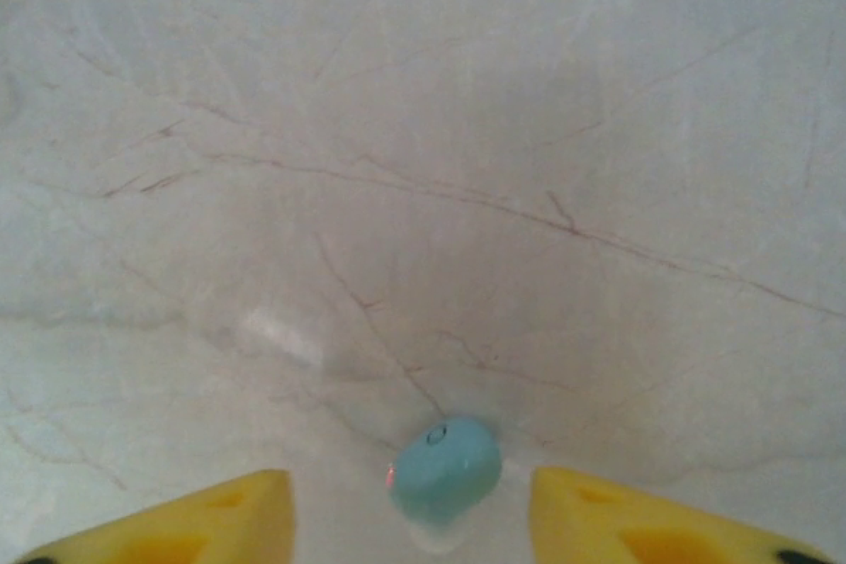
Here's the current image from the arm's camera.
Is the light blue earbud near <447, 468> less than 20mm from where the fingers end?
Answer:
yes
